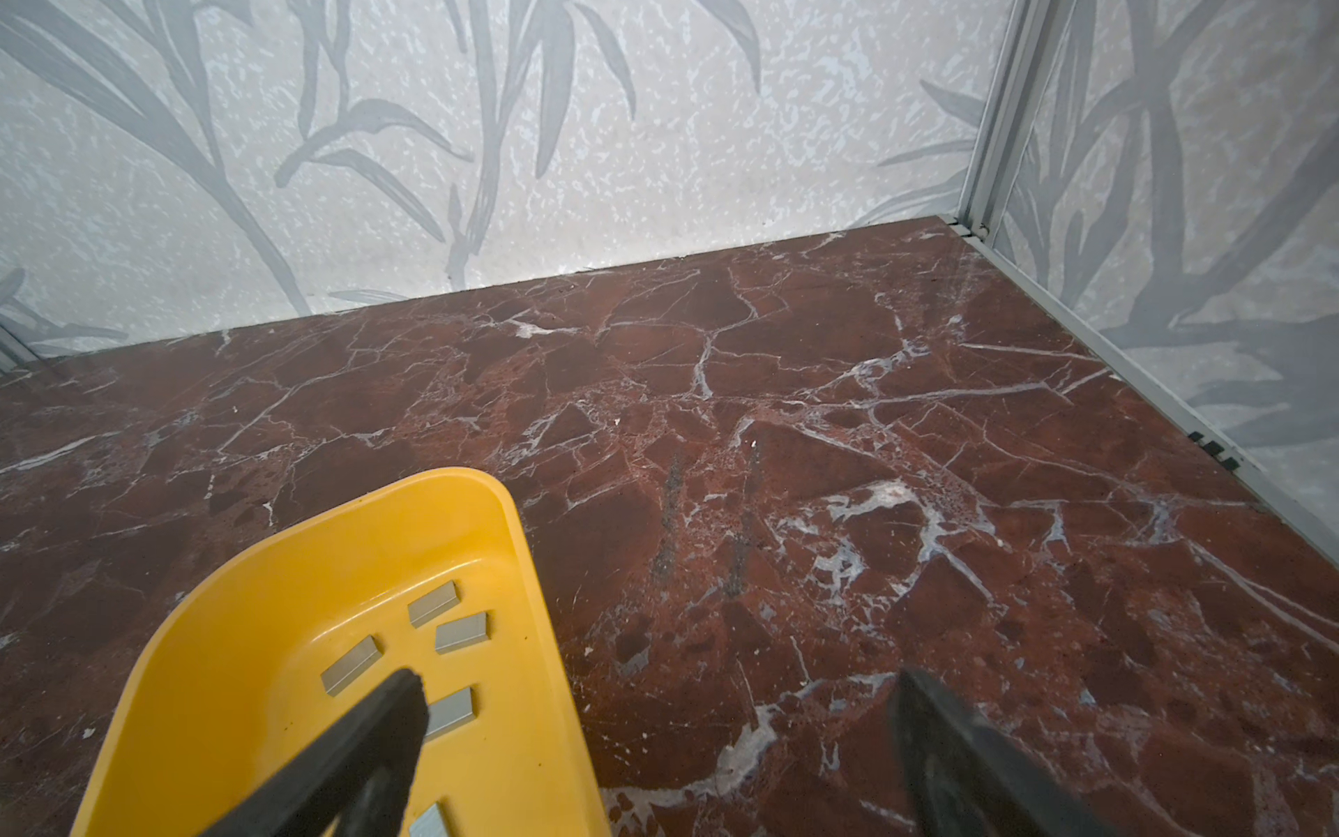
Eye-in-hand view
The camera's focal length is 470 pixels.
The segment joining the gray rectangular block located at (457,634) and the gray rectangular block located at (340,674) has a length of 0.062 m.
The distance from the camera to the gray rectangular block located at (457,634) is 0.249 m.
